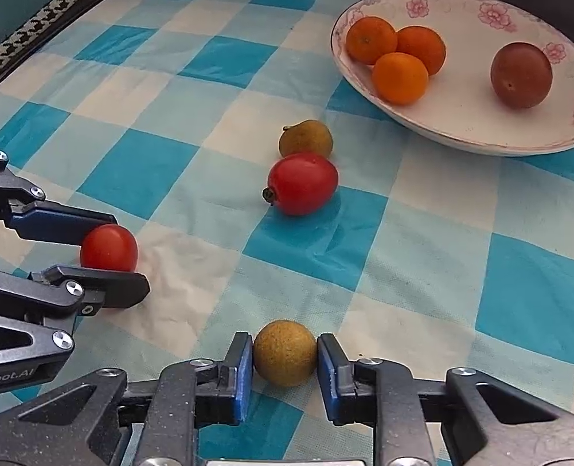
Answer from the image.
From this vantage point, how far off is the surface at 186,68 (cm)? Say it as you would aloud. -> twenty-eight centimetres
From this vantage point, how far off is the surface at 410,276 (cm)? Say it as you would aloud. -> eighteen centimetres
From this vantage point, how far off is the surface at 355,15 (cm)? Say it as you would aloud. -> twenty-six centimetres
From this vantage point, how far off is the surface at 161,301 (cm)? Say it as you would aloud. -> eighteen centimetres
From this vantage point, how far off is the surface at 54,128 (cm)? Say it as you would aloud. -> twenty-five centimetres
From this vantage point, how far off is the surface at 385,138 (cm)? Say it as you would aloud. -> twenty-three centimetres
